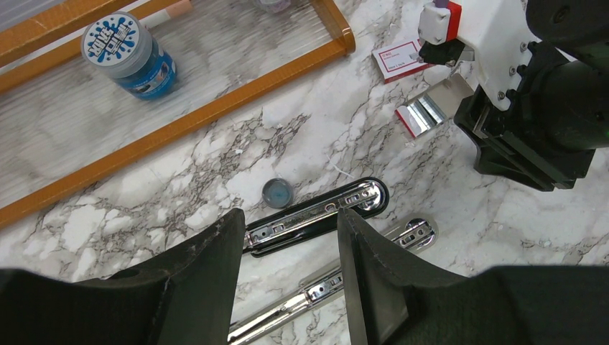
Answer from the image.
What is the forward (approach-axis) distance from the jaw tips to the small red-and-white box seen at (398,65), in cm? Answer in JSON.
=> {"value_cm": 24.0}
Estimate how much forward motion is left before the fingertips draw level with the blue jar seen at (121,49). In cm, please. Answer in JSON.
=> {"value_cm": 20.6}
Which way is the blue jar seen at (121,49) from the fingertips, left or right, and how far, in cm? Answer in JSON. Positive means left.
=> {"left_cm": 17.1}
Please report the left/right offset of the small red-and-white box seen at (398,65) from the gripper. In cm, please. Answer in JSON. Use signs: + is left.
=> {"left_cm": -11.3}
